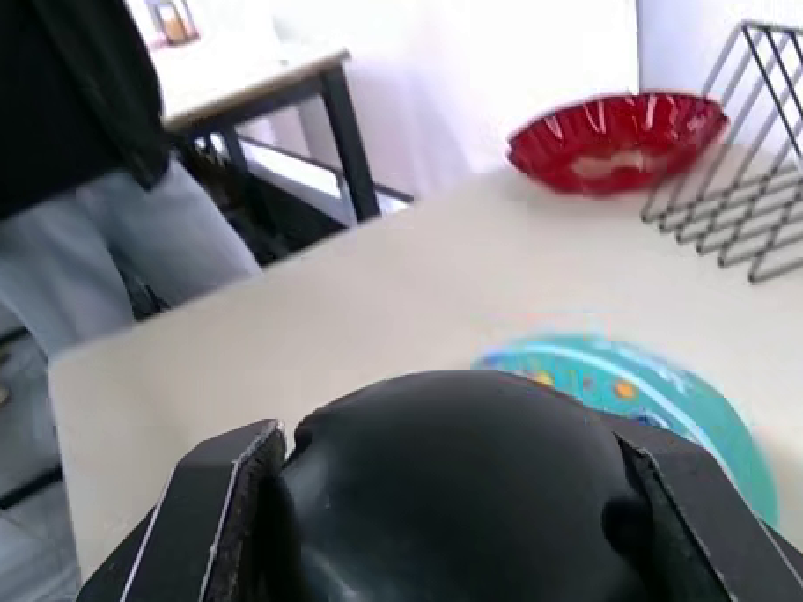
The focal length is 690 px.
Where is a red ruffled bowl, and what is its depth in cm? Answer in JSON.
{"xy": [613, 143], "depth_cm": 83.7}
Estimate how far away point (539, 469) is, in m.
0.071
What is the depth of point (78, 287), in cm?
103.3
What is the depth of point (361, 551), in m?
0.067
